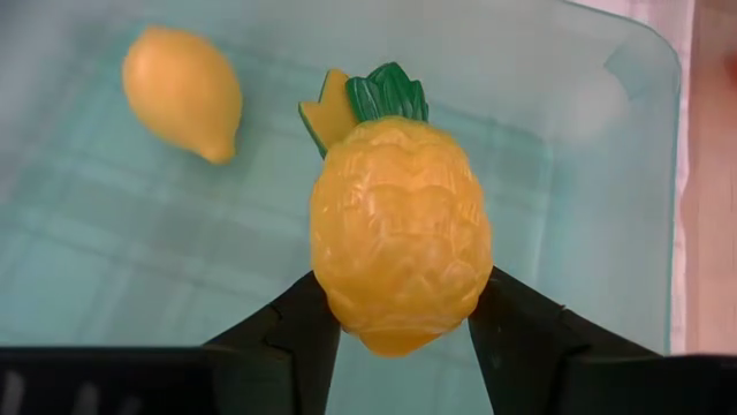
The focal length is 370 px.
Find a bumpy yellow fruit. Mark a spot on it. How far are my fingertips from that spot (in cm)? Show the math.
Where the fingertips would meet: at (406, 276), depth ≈ 11.0 cm
Bumpy yellow fruit: at (180, 80), depth ≈ 14.2 cm
Ahead = object depth - fingertip depth = 14.2 - 11.0 = 3.2 cm
Right of the fingertips ≈ -8.3 cm
Down from the fingertips ≈ -6.9 cm
Distance = sqrt(ahead^2 + right^2 + down^2) = sqrt(3.2^2 + (-8.3)^2 + (-6.9)^2) = 11.3 cm
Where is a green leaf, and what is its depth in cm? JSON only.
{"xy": [385, 96], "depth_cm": 8.9}
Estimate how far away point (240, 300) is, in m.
0.158
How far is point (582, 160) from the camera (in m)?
0.191
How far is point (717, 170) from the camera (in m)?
0.203
